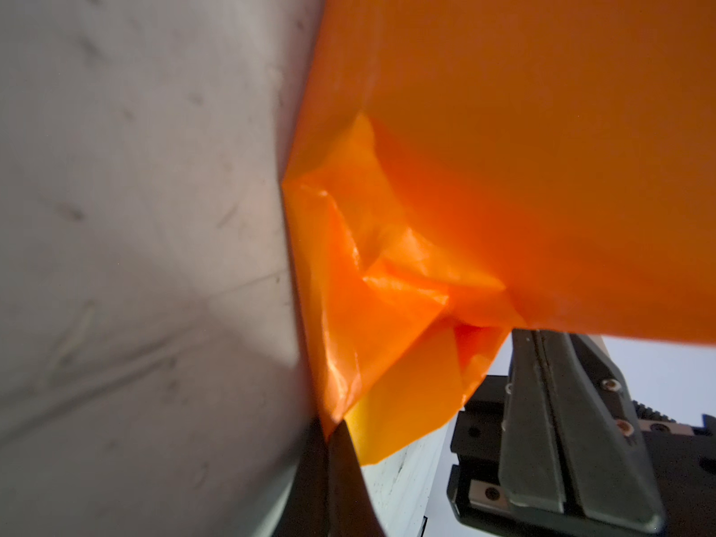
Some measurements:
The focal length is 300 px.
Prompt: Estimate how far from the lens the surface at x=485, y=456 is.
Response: About 16.1 cm.

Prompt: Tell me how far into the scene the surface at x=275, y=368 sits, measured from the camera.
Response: About 6.9 cm.

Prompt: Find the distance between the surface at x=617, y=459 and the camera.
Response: About 10.6 cm.

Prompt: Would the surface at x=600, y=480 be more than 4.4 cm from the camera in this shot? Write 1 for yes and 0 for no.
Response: 1

